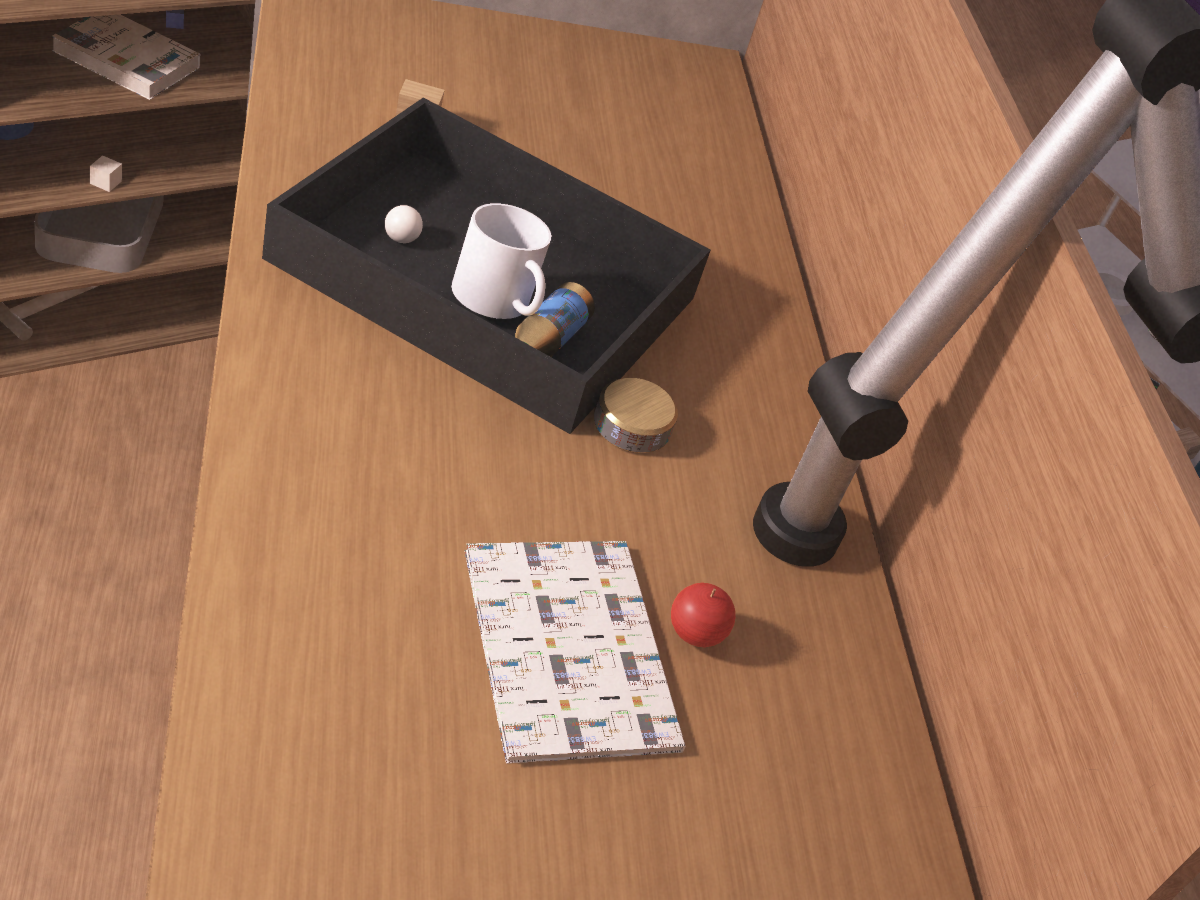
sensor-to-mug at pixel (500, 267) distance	1.61 metres
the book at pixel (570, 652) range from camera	1.37 metres
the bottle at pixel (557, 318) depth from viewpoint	1.63 metres
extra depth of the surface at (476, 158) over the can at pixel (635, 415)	0.25 metres
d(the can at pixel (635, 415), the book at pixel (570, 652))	0.31 metres
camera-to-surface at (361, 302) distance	1.62 metres
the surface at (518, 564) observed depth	1.43 metres
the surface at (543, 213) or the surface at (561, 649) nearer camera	the surface at (561, 649)
